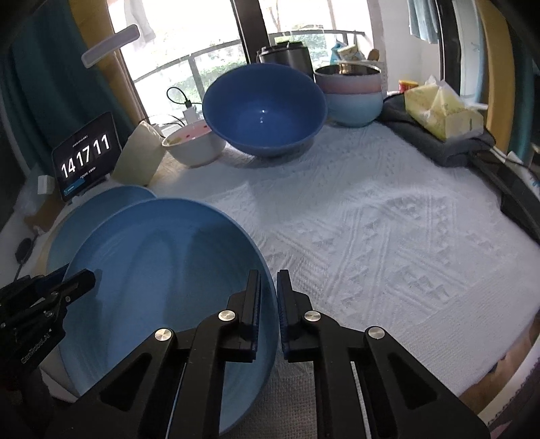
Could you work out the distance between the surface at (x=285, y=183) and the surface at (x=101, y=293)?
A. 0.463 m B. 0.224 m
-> B.
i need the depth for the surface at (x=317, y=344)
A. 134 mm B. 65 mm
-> B.
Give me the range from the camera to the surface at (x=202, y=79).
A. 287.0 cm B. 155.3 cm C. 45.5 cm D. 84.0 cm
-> B.
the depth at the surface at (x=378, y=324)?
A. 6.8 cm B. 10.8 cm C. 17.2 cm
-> B.
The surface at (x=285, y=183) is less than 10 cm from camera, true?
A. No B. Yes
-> A.
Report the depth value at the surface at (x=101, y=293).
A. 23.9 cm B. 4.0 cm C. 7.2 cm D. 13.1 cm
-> D.
